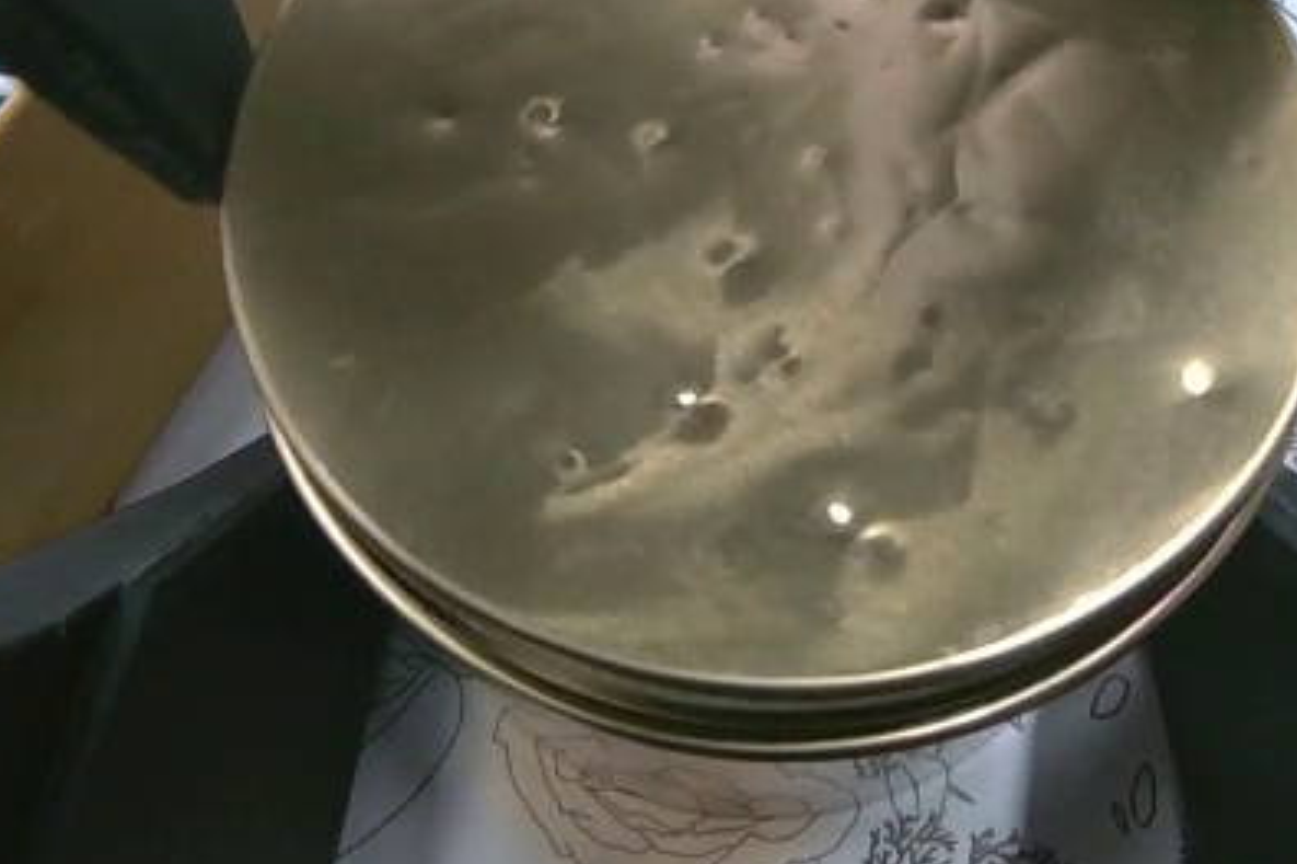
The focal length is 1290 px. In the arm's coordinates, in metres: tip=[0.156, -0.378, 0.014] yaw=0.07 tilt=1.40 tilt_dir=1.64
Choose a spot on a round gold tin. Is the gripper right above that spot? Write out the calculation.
Round gold tin: pixel (783, 202)
Where the gripper would land: (763, 417)
Offset right in the image ≈ 0.000 m
Offset up in the image ≈ -0.010 m (as if seen from straight overhead; perspective puts the point's pixel above the landing spot)
Image right, in the arm's axes = (cos(yaw), sin(yaw)) = (cos(0.07), sin(0.07)) = (0.998, 0.070)
Image up, in the arm's axes = (-sin(yaw), cos(yaw)) = (-0.070, 0.998)
Move = offset right × image right + offset up × image up = 0.000 × (0.998, 0.070) + (-0.010) × (-0.070, 0.998) = (0.001, -0.010) m
Target = tip + move = (0.156, -0.378) + (0.001, -0.010) = (0.157, -0.388) m
Length of the move = √(0.001² + (-0.010)²) = 0.010 m
Lined up (within 0.02 m)? 0.010 < 0.02, so yes
